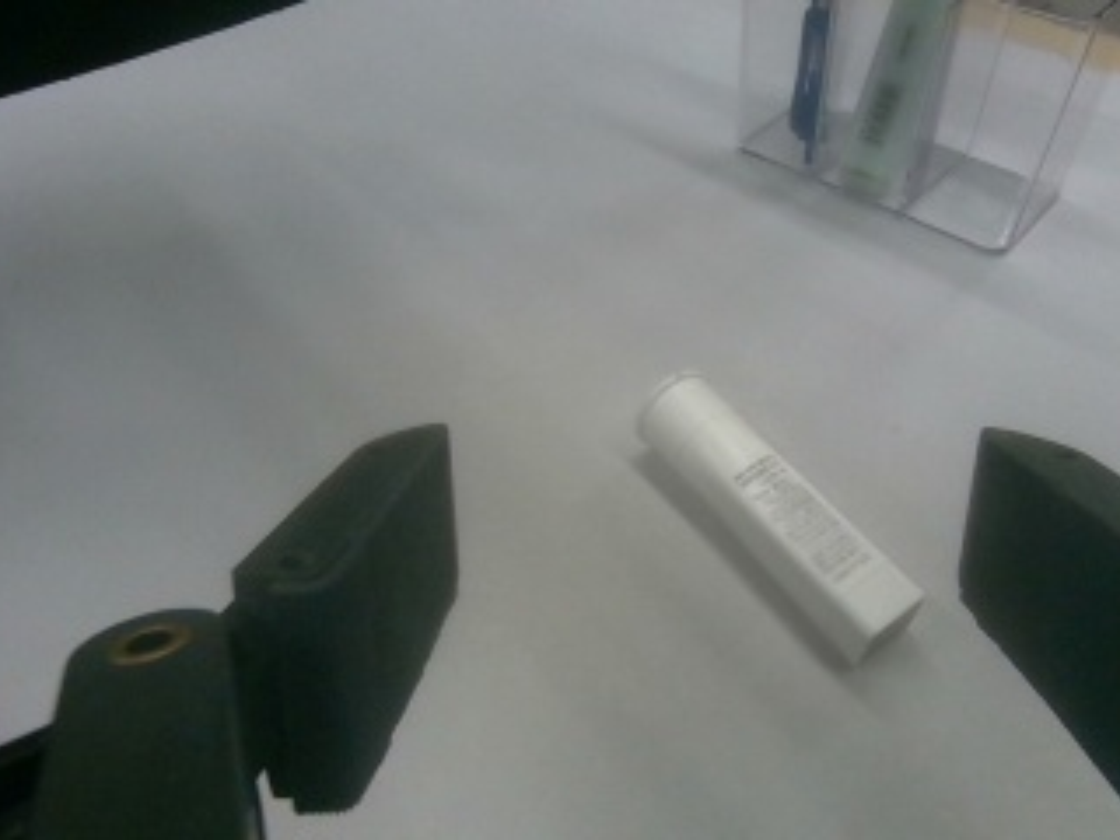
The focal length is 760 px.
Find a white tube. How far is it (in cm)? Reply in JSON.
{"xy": [827, 568], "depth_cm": 18.1}
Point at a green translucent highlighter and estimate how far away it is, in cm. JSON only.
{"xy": [894, 106], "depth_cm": 27.4}
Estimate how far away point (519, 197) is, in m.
0.323
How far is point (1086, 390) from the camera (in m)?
0.241
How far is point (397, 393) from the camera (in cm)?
25.2
